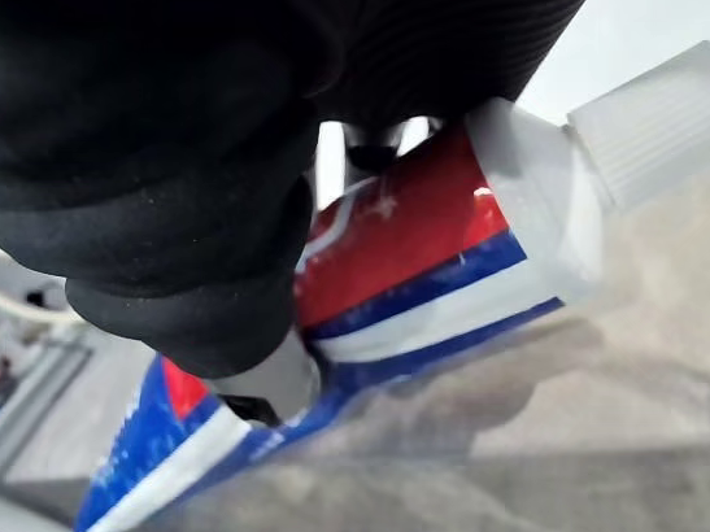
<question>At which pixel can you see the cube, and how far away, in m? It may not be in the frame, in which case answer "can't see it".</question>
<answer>can't see it</answer>
